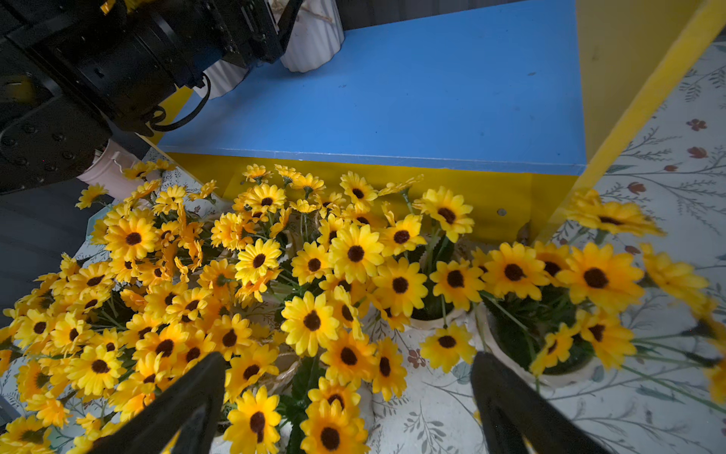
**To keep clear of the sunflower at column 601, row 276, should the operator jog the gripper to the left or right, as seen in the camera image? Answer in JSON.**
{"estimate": "left"}

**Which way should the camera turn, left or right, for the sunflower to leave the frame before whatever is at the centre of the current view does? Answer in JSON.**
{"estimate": "left"}

